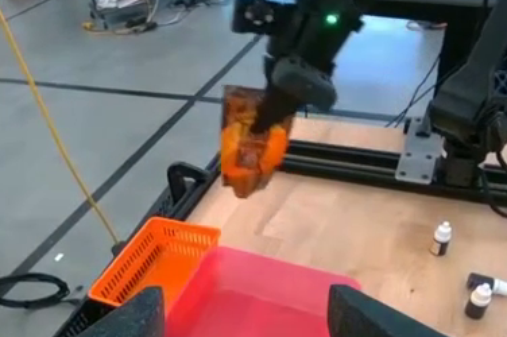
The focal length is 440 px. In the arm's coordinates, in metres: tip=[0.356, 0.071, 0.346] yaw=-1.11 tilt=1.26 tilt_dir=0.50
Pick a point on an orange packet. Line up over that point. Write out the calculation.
Orange packet: at (251, 151)
Spot straight below the gripper: below the image
Error right in the image ≈ 0.021 m
Error up in the image ≈ 0.352 m
Image right, in the arm's axes = (cos(yaw), sin(yaw)) = (cos(-1.11), sin(-1.11)) = (0.445, -0.896)
Image up, in the arm's axes = (-sin(yaw), cos(yaw)) = (0.896, 0.445)
Move = error right · image right + error up · image up = 0.021 · (0.445, -0.896) + 0.352 · (0.896, 0.445) = (0.325, 0.138) m
Goal = tip + move = (0.356, 0.071) + (0.325, 0.138) = (0.681, 0.209) m
Length of the move = √(0.325² + 0.138²) = 0.353 m
Lined up before moving (within 0.02 m)? 0.353 ≥ 0.02, so no
